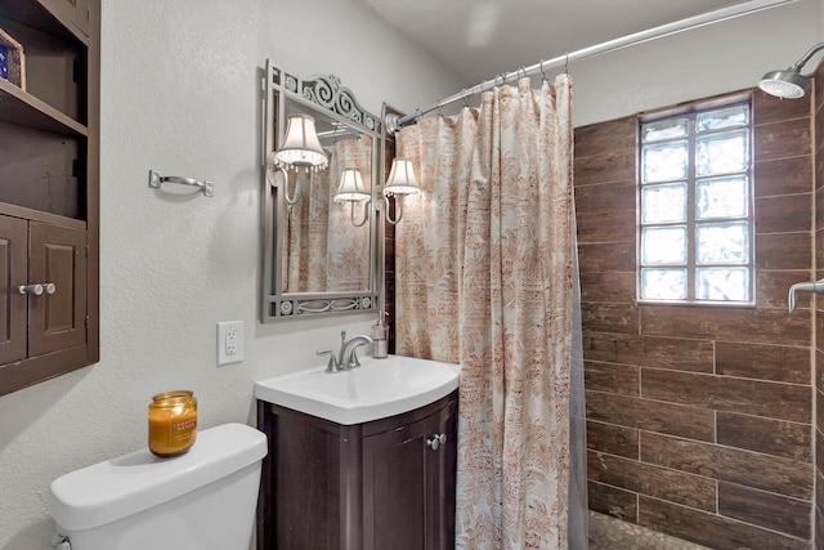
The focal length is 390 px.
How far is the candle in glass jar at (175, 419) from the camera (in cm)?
93.6
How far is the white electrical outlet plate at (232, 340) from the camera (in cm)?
125.4
